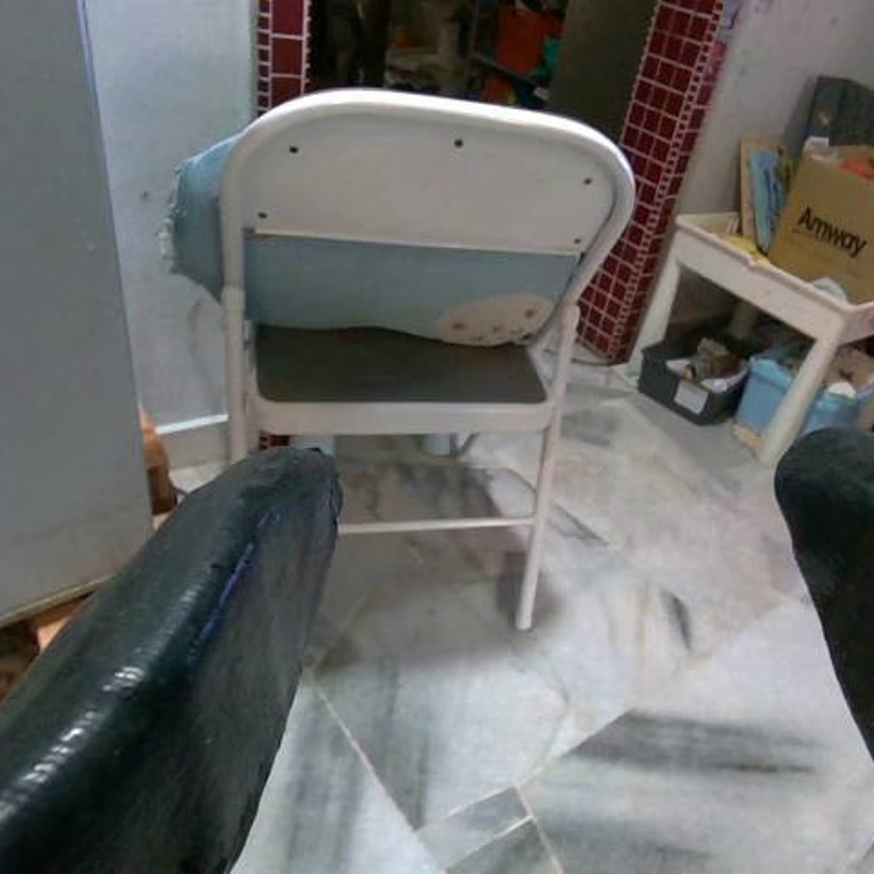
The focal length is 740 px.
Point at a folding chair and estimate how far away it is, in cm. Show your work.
Position in the image: (410, 275)
Edges: (208, 292), (567, 379)
Apparent size = √((567 − 208)² + (379 − 292)²) = 369 px
Real size ≈ 45.5 cm
Distance = focal length × real size ÷ apparent size = 740 × 45.5 ÷ 369 = 91.2 cm
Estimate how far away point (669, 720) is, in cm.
105.6
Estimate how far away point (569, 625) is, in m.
1.167
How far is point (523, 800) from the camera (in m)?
0.922
